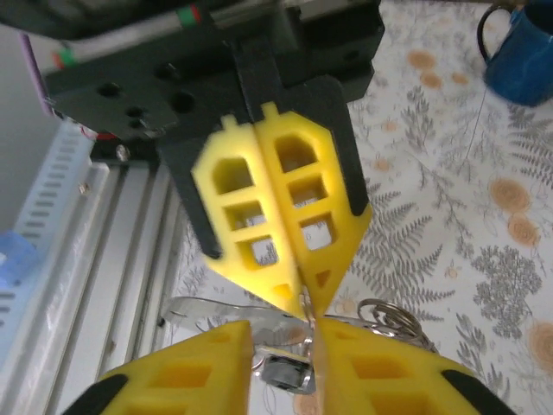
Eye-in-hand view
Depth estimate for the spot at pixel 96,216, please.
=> 31.3 centimetres
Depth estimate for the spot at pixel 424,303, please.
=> 28.2 centimetres
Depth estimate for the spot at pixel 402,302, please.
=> 28.2 centimetres
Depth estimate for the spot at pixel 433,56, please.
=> 45.0 centimetres
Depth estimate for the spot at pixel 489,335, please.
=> 27.0 centimetres
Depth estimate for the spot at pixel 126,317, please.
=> 27.0 centimetres
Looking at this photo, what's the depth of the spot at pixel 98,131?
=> 10.9 centimetres
